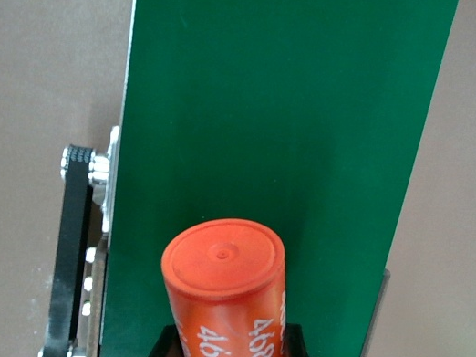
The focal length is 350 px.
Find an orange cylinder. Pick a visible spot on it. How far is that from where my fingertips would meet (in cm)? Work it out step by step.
Where the fingertips would meet: at (233, 344), depth ≈ 16.4 cm
Orange cylinder: at (222, 266), depth ≈ 12.5 cm
Forward = object depth − fingertip depth = 12.5 − 16.4 = -3.9 cm
Right of the fingertips ≈ -0.1 cm
Down from the fingertips ≈ -4.2 cm
Distance = √(forward² + right² + down²) = √((-3.9)² + (-0.1)² + (-4.2)²) = 5.7 cm
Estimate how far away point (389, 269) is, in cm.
29.5
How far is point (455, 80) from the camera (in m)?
0.268
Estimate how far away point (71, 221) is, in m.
0.175
